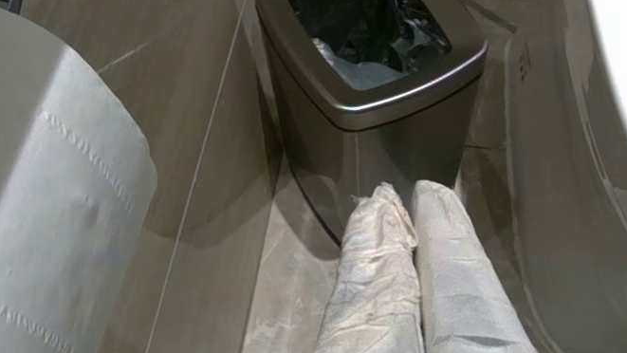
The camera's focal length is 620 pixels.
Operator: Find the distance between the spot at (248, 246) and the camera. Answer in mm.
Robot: 748 millimetres
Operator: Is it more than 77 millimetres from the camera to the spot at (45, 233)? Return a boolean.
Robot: true
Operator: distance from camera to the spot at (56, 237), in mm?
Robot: 172 millimetres
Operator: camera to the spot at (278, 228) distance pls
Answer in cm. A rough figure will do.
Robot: 84 centimetres
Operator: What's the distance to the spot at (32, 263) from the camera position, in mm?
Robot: 164 millimetres
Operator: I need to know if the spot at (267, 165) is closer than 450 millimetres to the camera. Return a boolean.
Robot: false
